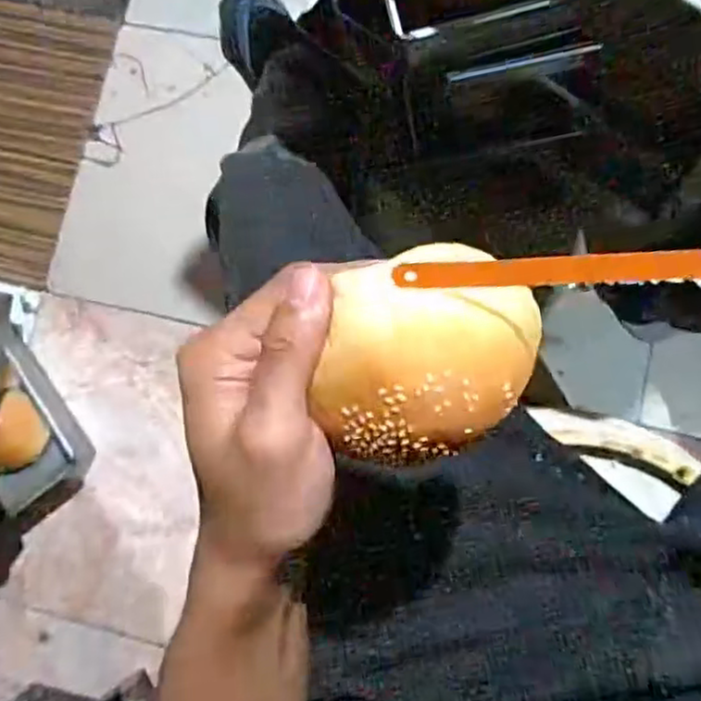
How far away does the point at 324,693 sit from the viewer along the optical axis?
421mm

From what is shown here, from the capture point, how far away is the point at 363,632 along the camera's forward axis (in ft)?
1.44

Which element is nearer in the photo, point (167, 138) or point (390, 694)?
point (390, 694)

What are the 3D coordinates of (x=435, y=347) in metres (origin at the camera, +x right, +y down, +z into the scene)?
(0.028, -0.003, 0.230)

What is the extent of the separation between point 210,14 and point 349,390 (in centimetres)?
87.6

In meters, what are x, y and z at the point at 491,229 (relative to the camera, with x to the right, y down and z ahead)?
(0.114, -0.102, 0.549)

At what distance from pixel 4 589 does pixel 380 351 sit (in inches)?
35.25

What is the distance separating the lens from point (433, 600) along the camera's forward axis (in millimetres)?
448

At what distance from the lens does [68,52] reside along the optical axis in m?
1.05

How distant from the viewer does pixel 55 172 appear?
1.03m

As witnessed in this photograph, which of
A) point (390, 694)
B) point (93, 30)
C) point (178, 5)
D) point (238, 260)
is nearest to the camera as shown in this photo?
point (390, 694)

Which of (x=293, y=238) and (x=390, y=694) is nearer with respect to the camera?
(x=390, y=694)

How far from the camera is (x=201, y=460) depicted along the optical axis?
254 mm

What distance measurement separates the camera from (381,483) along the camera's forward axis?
460 millimetres

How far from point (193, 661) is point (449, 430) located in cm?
14.1

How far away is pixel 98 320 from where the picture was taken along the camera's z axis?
3.053 ft

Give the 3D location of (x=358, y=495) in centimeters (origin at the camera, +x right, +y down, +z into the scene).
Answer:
(0.6, 8.8, 45.9)

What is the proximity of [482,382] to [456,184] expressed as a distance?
1.104ft

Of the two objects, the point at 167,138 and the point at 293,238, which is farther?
the point at 167,138

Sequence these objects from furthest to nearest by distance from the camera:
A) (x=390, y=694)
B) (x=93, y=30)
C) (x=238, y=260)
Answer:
(x=93, y=30), (x=238, y=260), (x=390, y=694)

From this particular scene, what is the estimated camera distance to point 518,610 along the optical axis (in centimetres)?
44.5

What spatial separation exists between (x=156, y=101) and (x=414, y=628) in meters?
0.79

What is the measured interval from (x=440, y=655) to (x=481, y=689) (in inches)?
1.11
